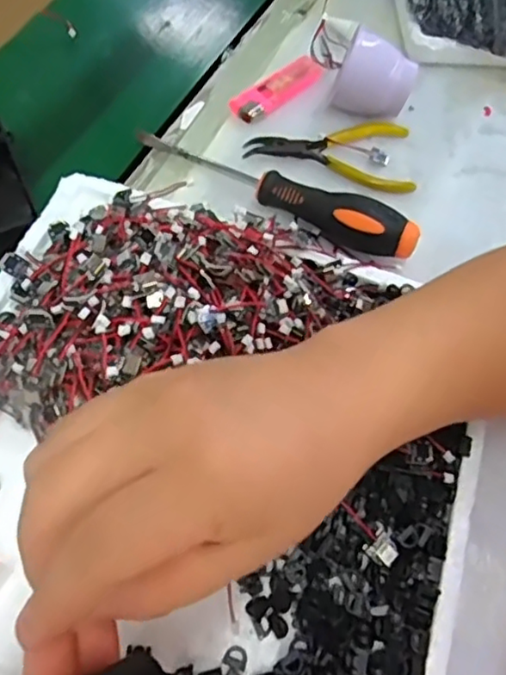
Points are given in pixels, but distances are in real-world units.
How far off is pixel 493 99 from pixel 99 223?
1.041 ft

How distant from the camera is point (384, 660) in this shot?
0.930ft

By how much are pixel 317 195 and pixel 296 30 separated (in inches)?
7.46

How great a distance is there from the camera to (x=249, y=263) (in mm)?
328

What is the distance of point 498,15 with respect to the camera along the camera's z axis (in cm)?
43.5

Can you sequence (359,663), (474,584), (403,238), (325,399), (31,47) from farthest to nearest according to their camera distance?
(31,47)
(403,238)
(474,584)
(359,663)
(325,399)

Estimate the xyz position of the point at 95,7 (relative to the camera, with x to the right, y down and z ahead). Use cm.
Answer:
(-25.3, -53.2, 97.5)

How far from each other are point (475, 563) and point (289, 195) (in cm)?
23.0

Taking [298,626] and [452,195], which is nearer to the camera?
[298,626]

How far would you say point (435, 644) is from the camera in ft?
0.922

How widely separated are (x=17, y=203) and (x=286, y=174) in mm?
196

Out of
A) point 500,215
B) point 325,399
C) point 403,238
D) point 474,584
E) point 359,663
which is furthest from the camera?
point 500,215

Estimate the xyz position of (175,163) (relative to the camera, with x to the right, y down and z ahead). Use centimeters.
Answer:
(-5.2, -11.9, 41.7)

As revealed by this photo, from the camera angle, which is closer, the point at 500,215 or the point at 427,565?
the point at 427,565

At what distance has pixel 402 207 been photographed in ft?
1.358

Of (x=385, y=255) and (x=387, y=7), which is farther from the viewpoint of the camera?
(x=387, y=7)

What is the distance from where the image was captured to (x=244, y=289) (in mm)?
322

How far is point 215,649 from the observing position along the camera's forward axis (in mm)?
283

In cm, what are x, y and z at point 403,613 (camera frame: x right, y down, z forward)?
(6.8, 12.2, 28.9)

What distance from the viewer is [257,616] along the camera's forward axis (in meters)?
0.285

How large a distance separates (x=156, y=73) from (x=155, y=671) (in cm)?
120.0

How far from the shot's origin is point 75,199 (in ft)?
1.241

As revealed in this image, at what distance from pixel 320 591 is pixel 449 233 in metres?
0.239
